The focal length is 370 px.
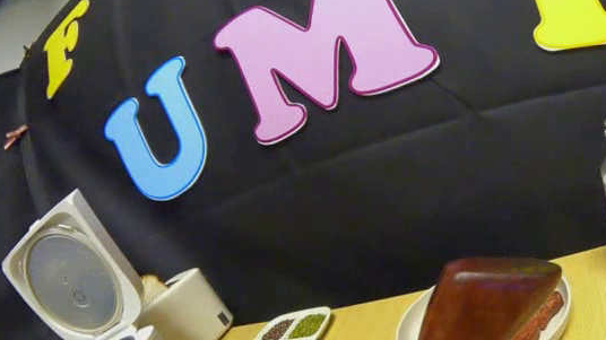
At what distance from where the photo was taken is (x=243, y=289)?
2.600ft

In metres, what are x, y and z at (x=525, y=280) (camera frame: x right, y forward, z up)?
(0.050, 0.068, -0.028)

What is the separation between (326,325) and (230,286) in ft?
1.24

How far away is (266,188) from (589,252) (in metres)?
0.56

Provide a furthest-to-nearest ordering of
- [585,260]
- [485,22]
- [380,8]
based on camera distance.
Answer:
1. [380,8]
2. [485,22]
3. [585,260]

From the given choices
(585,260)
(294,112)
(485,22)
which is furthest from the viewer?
(294,112)

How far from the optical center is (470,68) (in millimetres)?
488

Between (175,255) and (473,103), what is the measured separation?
2.463 feet

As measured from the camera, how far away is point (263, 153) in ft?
2.23

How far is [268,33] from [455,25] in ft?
1.06

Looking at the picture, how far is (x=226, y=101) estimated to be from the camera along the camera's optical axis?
0.70m

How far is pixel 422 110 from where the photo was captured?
0.54 metres

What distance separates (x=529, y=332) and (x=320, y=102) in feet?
1.64

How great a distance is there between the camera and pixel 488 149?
49.7 centimetres

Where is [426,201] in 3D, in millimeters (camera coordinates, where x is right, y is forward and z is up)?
(199, 559, -57)

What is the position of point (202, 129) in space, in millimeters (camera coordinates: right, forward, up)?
(-213, 734, 102)

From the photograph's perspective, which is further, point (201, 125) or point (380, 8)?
point (201, 125)

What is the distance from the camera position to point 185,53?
723mm

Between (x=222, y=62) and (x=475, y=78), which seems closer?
(x=475, y=78)

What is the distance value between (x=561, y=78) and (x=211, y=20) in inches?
25.73

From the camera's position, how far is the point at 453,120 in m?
0.52

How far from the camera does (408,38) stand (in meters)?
0.52
